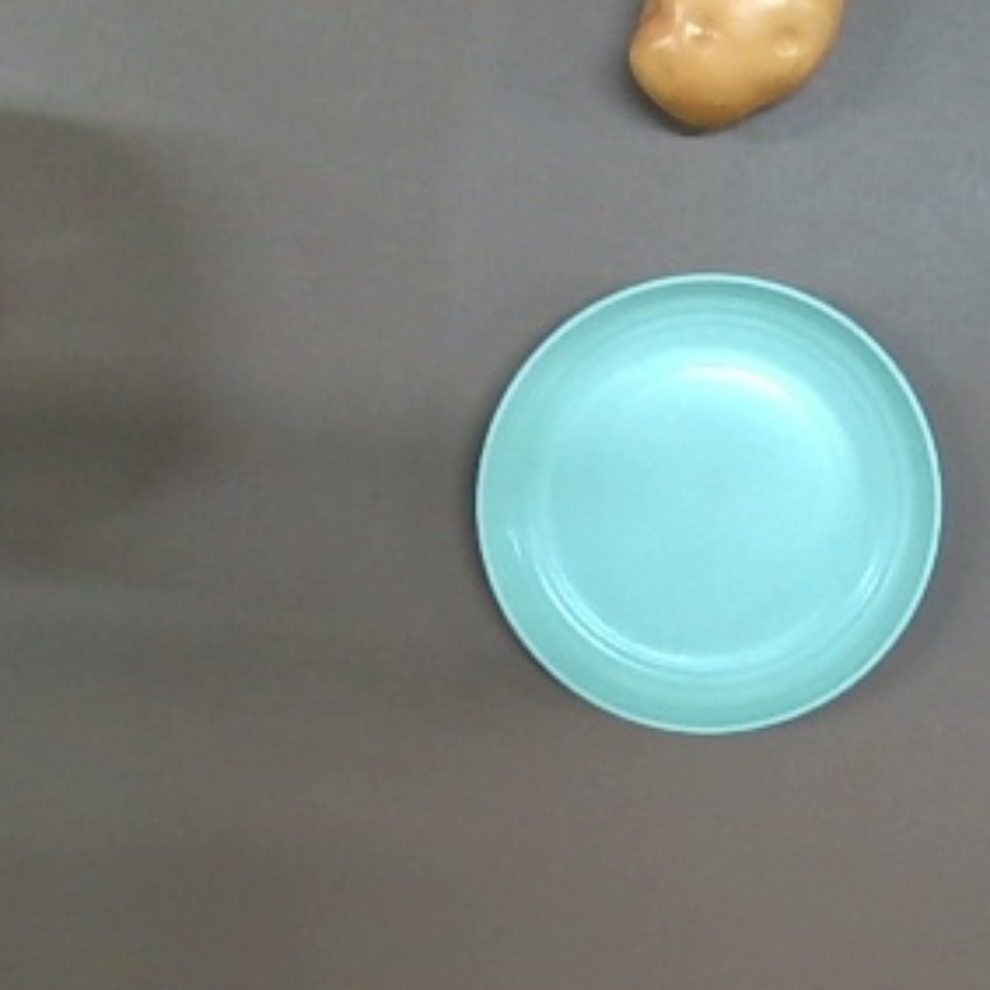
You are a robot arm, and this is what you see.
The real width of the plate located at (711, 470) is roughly 19.7 cm.
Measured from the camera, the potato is 50.3 cm away.
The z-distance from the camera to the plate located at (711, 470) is 58.6 cm.
